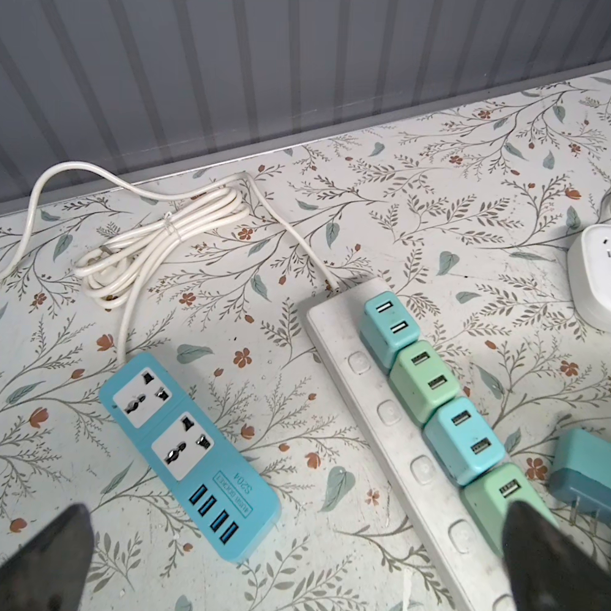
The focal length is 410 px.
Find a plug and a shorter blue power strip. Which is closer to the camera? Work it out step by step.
Plug: pixel (464, 445), depth ≈ 24.8 cm
Shorter blue power strip: pixel (228, 501), depth ≈ 27.7 cm
Depths: 24.8 < 27.7
Closer to the camera: plug
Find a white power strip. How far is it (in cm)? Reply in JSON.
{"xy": [473, 572], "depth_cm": 25.3}
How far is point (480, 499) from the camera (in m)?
0.245
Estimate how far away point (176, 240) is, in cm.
41.0
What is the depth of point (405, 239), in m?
0.426
